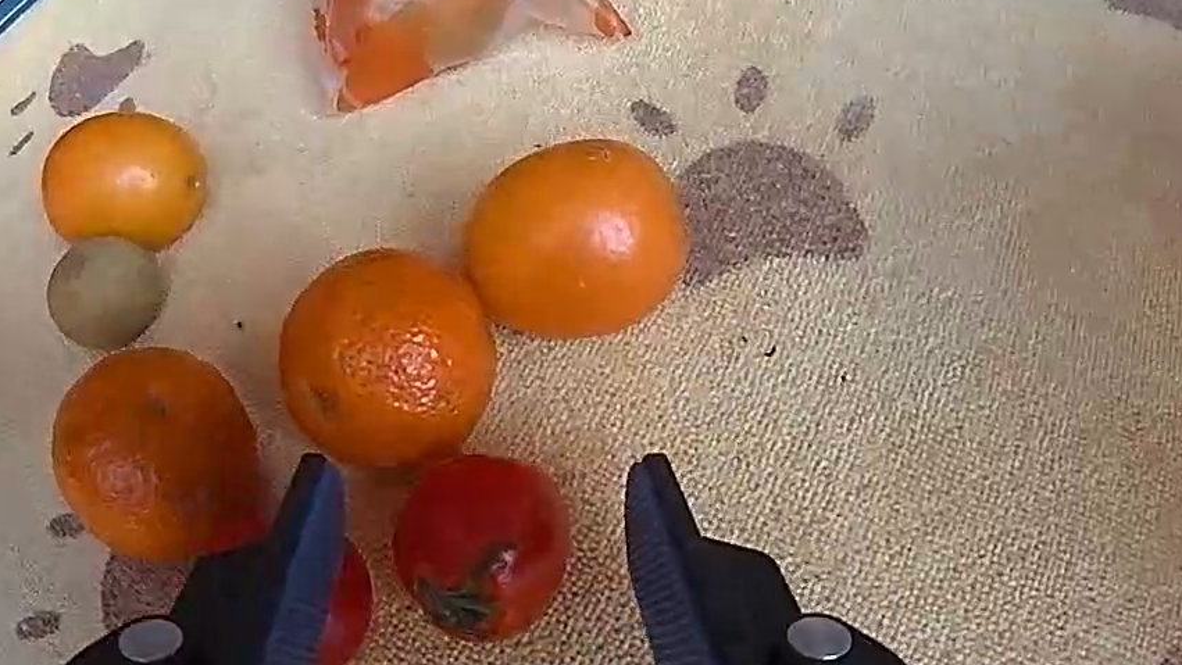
Q: With y growing downward, would a filter keeping objects whose y is smaller than the y of the kiwi keep the red tomato at pixel [482, 536]?
A) yes B) no
A: B) no
Q: If the picture were gradually cropped from its left side, which of the red tomato at pixel [482, 536] or the kiwi would survive longer?
A) the red tomato B) the kiwi
A: A) the red tomato
Q: Is the kiwi the wrong answer to 'which is more to the left in this image, the kiwi or the red tomato at pixel [482, 536]?'
A) yes B) no
A: B) no
Q: In the OpenGL convention, where the camera looks down the negative z axis, which object has the more negative z value, the red tomato at pixel [482, 536] or the kiwi?
A) the kiwi B) the red tomato
A: A) the kiwi
Q: If pixel size alone were used to judge real size, would that method overestimate or underestimate the kiwi relative to the red tomato at pixel [482, 536]?
A) underestimate B) overestimate
A: A) underestimate
